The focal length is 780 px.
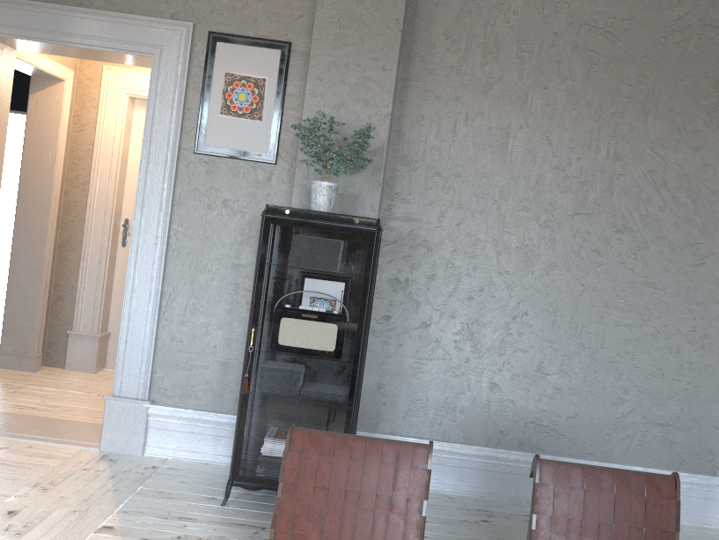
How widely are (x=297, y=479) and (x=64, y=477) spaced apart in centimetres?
184

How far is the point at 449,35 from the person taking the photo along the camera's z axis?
4.26 meters

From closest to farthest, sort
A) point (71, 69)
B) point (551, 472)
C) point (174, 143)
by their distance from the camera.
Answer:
point (551, 472) < point (174, 143) < point (71, 69)

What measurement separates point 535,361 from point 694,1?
218 cm

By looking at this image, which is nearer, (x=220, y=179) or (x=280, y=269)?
(x=280, y=269)

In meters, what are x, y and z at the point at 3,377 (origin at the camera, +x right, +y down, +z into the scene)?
(-2.57, 0.77, 5.84)

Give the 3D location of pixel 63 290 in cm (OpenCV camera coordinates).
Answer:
(-232, 16, 631)

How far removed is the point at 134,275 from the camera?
14.5ft

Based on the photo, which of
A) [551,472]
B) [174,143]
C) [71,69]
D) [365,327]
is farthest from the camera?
[71,69]

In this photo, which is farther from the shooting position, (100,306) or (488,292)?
(100,306)

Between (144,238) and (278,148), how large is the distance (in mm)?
889

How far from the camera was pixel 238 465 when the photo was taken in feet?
12.5

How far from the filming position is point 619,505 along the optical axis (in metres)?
2.59

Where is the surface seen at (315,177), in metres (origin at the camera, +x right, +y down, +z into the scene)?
(-0.23, -0.49, 4.14)

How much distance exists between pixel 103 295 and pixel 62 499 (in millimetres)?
2825

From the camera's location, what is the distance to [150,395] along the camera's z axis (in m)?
4.46

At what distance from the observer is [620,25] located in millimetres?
4206

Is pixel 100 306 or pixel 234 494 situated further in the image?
pixel 100 306

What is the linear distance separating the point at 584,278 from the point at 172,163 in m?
2.37

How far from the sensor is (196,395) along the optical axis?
444 cm

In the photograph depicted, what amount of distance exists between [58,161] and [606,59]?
406cm

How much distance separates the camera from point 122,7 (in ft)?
14.3

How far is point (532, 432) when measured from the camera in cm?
434
